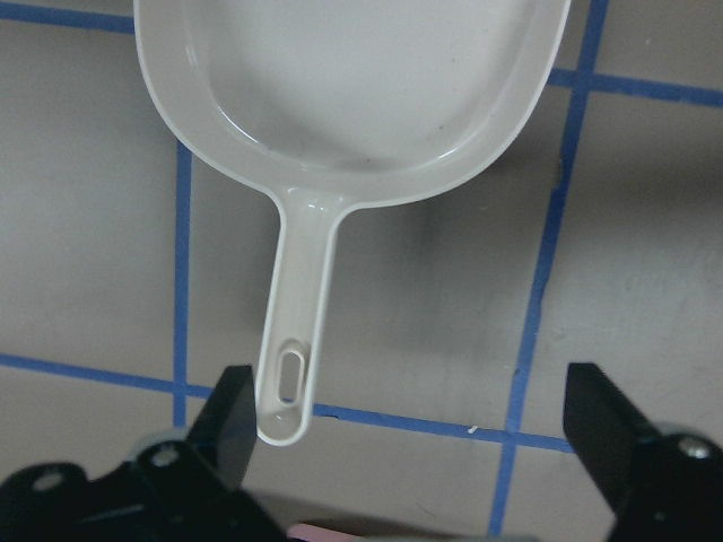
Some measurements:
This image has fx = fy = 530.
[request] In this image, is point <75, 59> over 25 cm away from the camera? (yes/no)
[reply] Yes.
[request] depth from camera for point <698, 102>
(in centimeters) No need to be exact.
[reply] 34 cm.
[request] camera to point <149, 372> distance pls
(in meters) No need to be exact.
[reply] 0.39 m.
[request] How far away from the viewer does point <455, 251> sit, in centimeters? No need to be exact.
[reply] 36 cm.
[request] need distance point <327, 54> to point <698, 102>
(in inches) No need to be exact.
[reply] 9 in.
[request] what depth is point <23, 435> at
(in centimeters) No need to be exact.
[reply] 40 cm.
